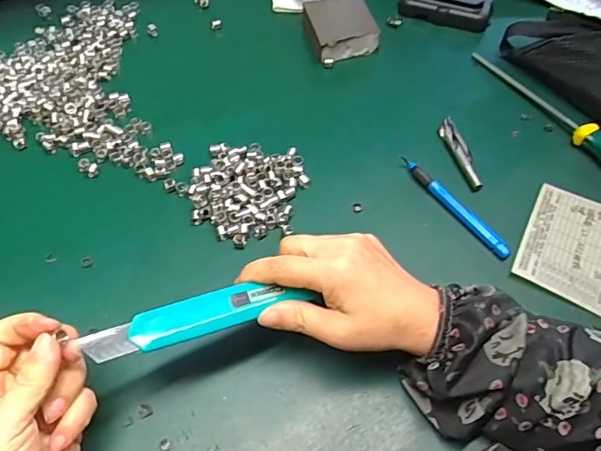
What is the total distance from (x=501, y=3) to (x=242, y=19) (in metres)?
0.325

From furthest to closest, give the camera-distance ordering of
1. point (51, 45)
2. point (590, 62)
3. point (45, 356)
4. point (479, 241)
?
point (51, 45), point (590, 62), point (479, 241), point (45, 356)

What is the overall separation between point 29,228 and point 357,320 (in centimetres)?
29.4

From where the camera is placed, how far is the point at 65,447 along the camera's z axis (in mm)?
287

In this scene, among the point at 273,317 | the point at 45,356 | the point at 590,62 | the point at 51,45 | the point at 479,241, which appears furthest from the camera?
the point at 51,45

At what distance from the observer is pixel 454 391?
292 millimetres

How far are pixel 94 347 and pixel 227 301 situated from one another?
0.079 metres

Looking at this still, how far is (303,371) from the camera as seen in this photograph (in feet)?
1.139

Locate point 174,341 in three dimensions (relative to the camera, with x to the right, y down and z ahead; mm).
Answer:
(-75, 69, 294)

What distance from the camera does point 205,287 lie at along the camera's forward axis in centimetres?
38.4

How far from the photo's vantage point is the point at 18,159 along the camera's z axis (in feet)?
1.504

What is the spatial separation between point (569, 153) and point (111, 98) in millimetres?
457

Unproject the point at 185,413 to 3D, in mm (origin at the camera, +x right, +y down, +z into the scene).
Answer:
(-78, 128, 332)

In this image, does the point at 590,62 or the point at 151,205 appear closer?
the point at 151,205

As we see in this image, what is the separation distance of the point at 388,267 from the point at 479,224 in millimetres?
129

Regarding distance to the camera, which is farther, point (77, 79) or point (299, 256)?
point (77, 79)

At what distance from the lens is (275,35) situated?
0.576 m

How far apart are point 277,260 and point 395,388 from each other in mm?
126

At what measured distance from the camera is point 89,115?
48.1 centimetres

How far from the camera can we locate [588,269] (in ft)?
1.296

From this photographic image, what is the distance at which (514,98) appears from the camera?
0.510 meters

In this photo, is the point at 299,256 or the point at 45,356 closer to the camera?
the point at 45,356

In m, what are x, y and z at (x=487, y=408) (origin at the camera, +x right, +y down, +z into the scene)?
(0.115, 0.113, 0.297)
